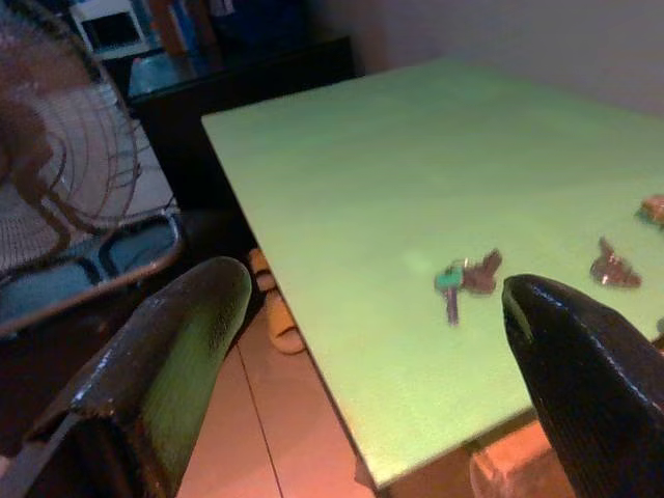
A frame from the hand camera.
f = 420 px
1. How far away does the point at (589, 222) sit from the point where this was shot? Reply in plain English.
Looks like 321 mm.
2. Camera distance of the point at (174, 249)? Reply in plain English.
Somewhere near 747 mm.
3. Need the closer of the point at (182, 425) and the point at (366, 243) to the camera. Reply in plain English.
Should be the point at (182, 425).
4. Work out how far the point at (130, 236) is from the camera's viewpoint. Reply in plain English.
823 mm, roughly.
